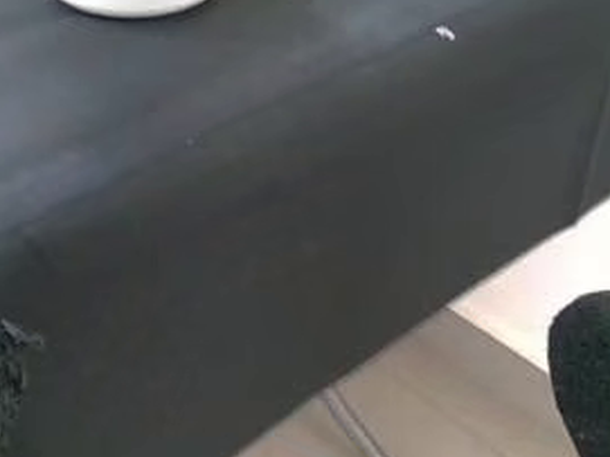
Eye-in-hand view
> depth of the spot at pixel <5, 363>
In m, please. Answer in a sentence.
The spot at pixel <5, 363> sits 0.093 meters from the camera.
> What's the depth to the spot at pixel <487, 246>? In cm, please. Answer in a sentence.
The range from the camera to the spot at pixel <487, 246> is 28.5 centimeters.
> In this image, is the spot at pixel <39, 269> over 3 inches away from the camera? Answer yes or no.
yes
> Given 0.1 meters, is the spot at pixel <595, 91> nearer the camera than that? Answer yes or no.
no
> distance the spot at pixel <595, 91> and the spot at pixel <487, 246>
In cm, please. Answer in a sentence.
Between the spot at pixel <595, 91> and the spot at pixel <487, 246>, the distance is 6.0 centimeters.
